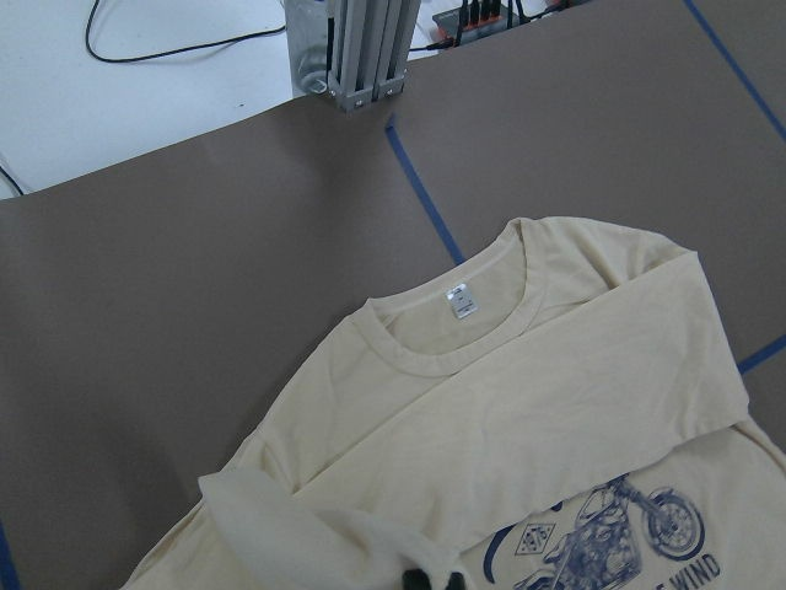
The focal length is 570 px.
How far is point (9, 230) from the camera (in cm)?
45.7
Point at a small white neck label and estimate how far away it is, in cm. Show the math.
Pixel: (459, 295)
Endpoints: (455, 288), (469, 315)
Span in pixels = √((469 - 455)² + (315 - 288)²) = 30 px
Actual span ≈ 2.7 cm
Depth = focal length × actual span / span in pixels = 570 × 2.7 / 30 = 51.3 cm
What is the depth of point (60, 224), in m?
0.465
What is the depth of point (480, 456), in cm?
45.4
